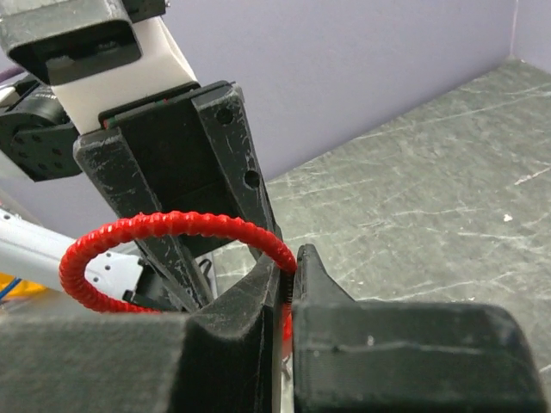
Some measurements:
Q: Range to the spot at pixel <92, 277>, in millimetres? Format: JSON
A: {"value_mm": 444}
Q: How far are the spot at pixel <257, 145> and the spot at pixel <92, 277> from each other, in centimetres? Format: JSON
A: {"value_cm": 39.4}
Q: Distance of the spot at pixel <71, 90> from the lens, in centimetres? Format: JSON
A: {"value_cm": 16.8}
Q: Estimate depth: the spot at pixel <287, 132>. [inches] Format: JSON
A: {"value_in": 28.8}
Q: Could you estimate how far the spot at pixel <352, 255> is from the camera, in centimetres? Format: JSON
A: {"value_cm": 55.5}
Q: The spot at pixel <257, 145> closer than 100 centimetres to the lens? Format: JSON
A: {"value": true}
